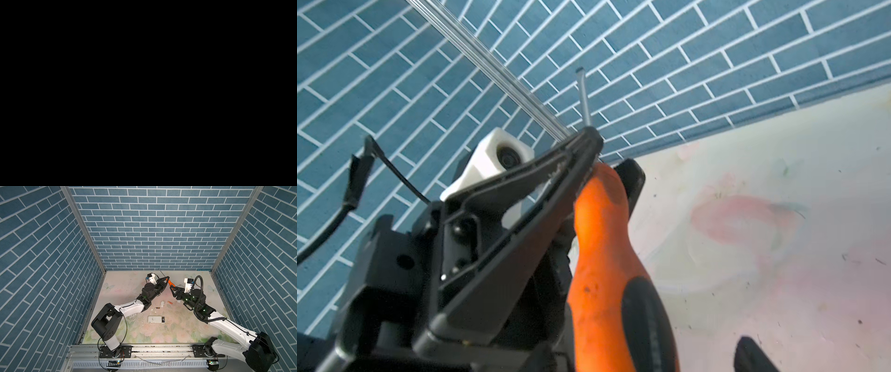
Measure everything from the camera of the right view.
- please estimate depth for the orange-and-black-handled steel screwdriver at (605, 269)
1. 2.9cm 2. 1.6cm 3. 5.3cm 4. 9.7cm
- 4
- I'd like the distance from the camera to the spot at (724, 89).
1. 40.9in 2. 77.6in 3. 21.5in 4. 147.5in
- 3
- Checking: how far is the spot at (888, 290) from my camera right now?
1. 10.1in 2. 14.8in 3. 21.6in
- 1
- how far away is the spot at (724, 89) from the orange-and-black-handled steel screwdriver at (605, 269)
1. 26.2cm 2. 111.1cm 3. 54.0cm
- 3
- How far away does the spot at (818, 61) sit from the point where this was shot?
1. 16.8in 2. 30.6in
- 1
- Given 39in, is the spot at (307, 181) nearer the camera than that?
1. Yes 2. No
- 1
